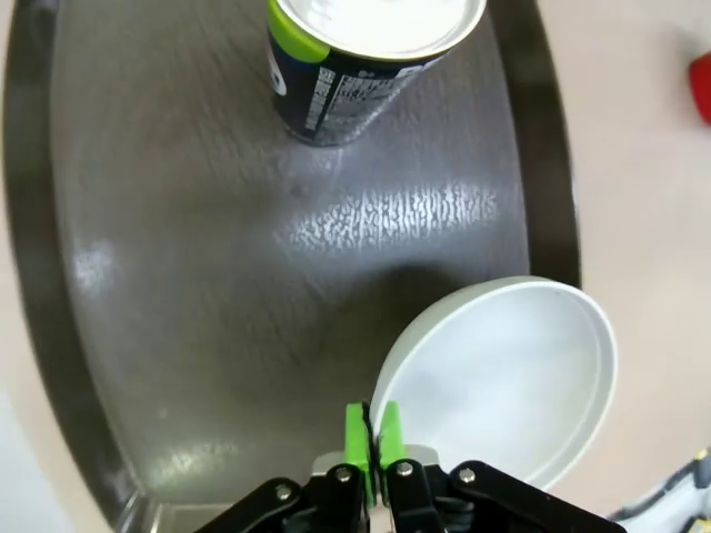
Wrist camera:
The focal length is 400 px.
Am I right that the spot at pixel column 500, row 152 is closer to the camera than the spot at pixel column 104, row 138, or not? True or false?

False

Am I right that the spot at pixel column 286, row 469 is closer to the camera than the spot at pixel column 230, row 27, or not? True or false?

False

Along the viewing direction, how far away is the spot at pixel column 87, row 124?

16.0 cm

